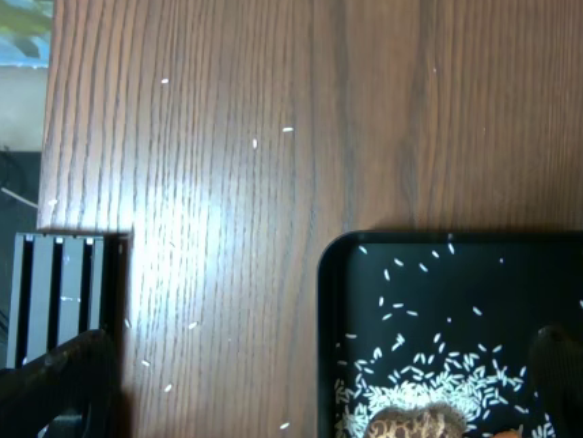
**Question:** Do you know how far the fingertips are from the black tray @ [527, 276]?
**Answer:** Around 234 mm.

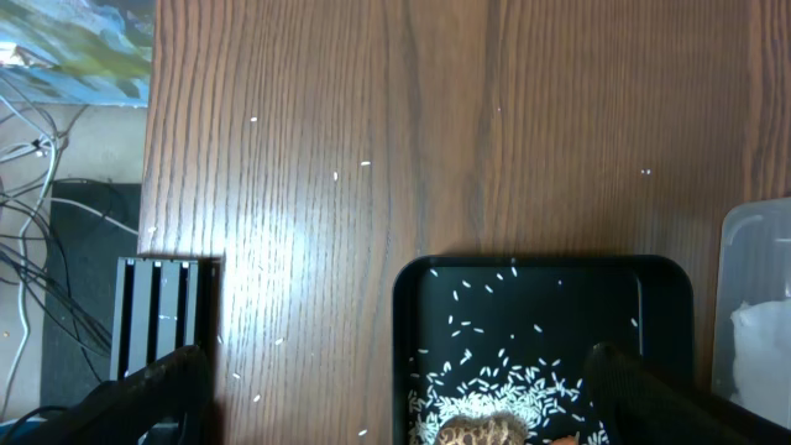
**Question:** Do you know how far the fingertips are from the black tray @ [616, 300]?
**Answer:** Around 247 mm.

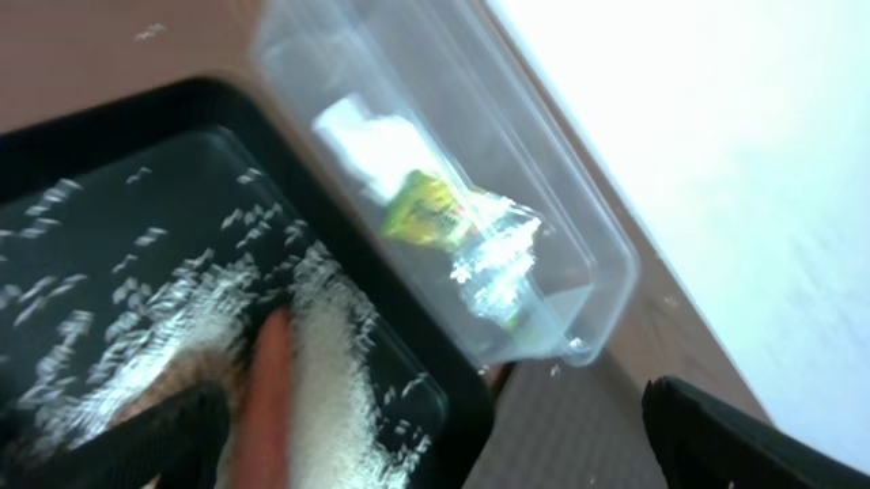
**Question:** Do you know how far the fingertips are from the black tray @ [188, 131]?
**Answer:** Around 246 mm.

